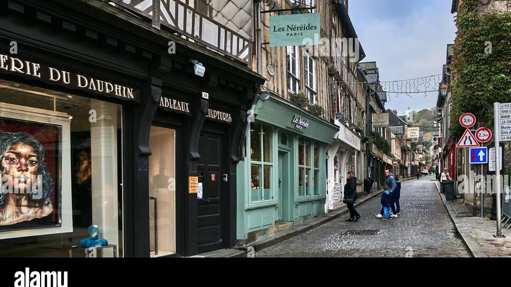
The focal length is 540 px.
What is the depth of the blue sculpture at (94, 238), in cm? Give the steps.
Endpoints: (77, 244), (108, 244)
Physical size ~ 35.9 cm
Size in the image = 108 - 77 = 31 px
Distance = focal length * physical size / size in the image = 540 * 35.9 / 31 = 625.4 cm
